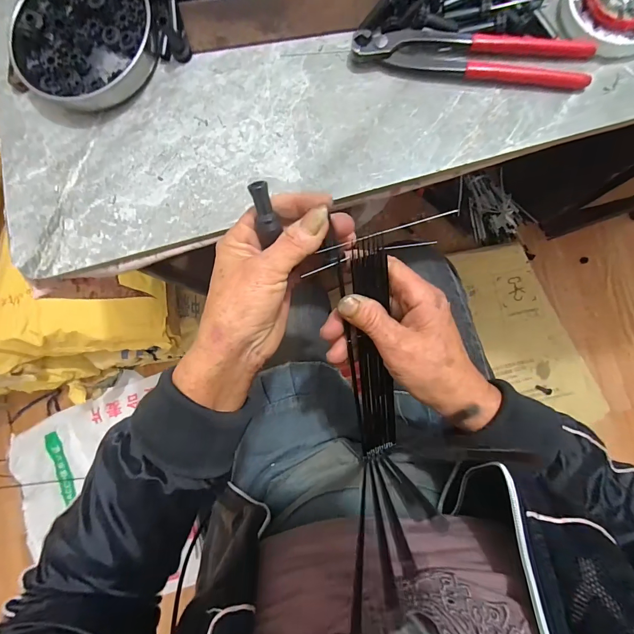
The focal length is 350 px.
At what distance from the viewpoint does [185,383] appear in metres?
0.228

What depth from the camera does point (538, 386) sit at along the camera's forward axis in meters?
1.025

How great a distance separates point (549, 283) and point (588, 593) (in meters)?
1.147

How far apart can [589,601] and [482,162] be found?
1.001 ft

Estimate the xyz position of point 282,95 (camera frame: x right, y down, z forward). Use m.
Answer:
(-0.032, -0.208, 0.325)

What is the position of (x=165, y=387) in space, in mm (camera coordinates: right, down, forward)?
(-102, 47, 232)

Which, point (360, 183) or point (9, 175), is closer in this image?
point (360, 183)

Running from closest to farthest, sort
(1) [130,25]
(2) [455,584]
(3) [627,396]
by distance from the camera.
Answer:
(2) [455,584], (1) [130,25], (3) [627,396]

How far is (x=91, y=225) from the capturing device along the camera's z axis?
0.334 m

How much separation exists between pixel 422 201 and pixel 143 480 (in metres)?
1.102

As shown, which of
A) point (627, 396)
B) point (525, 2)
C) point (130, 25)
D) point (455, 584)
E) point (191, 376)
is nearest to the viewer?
point (455, 584)

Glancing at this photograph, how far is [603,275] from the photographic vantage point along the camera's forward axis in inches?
41.43

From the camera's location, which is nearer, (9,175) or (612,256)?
(9,175)

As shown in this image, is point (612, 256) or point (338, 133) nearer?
point (338, 133)

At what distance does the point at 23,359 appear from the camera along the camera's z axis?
35.77 inches

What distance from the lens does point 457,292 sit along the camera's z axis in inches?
18.05

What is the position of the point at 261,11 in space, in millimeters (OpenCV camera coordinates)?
(-51, -278, 315)

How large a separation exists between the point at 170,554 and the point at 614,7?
55.4 centimetres

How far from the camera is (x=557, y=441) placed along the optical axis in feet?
0.780

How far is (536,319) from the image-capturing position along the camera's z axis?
1049 mm

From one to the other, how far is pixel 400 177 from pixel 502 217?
85.6 centimetres

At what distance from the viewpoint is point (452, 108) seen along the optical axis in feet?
1.006

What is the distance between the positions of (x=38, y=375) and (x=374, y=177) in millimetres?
1135
